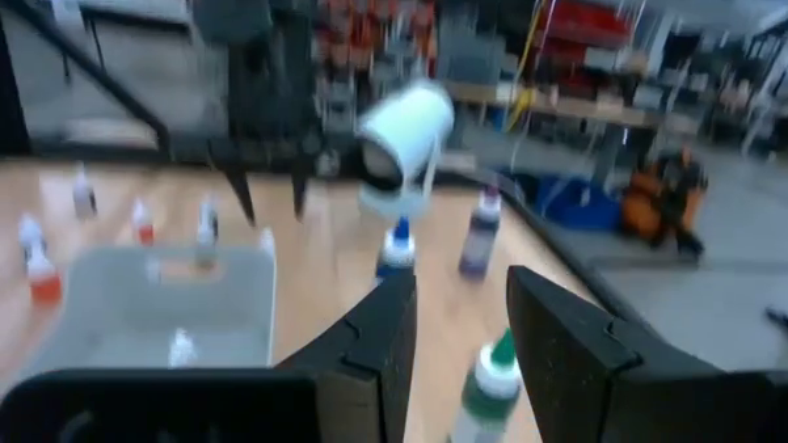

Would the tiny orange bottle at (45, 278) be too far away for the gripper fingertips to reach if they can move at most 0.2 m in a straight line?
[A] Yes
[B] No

[A] Yes

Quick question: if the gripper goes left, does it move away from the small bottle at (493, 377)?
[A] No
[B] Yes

[B] Yes

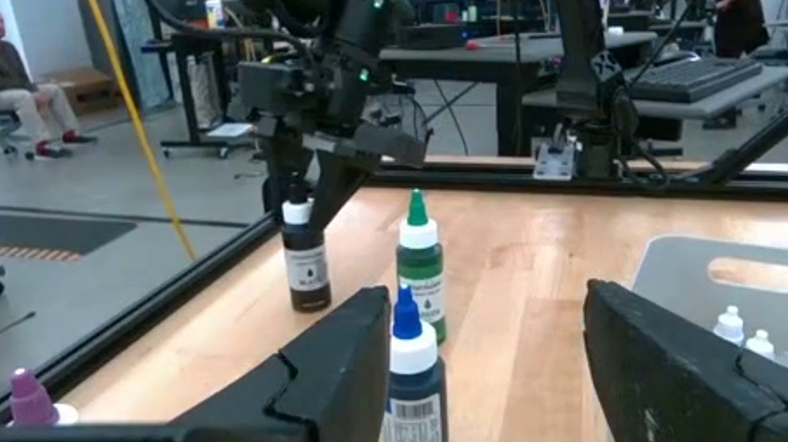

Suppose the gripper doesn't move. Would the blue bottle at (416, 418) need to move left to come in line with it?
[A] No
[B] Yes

[A] No

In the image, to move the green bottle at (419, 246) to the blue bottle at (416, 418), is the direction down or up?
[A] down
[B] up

[A] down

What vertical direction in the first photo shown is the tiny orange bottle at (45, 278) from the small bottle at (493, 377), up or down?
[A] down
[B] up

[B] up

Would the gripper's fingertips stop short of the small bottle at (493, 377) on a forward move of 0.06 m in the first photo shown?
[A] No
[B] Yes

[B] Yes

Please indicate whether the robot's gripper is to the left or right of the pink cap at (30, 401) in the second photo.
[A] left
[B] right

[B] right

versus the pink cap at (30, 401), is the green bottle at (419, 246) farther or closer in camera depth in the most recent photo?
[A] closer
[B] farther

[B] farther

